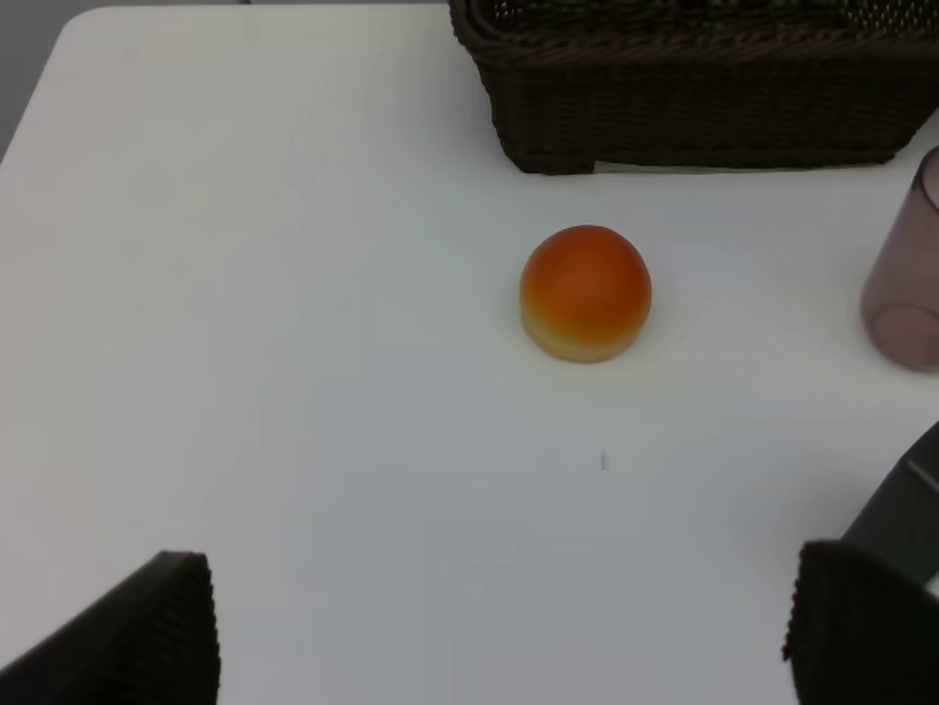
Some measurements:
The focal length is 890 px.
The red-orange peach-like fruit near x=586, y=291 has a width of 6.4 centimetres.
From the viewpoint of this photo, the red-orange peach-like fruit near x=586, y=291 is 42.3 centimetres away.
